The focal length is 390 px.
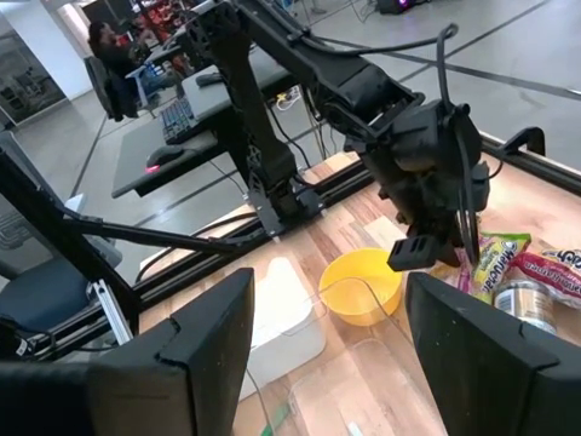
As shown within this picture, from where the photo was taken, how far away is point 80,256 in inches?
26.63

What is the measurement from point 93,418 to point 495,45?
374.6 centimetres

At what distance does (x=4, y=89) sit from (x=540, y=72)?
6.141m

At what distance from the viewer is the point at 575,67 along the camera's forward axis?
2.420 metres

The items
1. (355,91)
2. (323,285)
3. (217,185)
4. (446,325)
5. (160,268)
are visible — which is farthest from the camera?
(217,185)

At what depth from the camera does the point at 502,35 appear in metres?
3.177

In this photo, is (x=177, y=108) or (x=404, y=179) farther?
(x=177, y=108)

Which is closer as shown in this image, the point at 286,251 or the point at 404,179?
the point at 404,179

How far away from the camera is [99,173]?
13.537 feet

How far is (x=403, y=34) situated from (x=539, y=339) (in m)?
4.724

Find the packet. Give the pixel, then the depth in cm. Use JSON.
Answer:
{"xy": [494, 259], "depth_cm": 48.7}

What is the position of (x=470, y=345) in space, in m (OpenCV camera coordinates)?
(0.034, 0.024, 0.074)

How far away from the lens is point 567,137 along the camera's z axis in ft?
6.444

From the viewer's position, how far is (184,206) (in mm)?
2951

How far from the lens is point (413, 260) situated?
42.9 centimetres

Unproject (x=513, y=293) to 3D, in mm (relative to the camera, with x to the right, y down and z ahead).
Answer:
(247, 84, 427)

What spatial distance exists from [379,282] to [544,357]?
500 millimetres

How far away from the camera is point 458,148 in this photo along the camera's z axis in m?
0.369
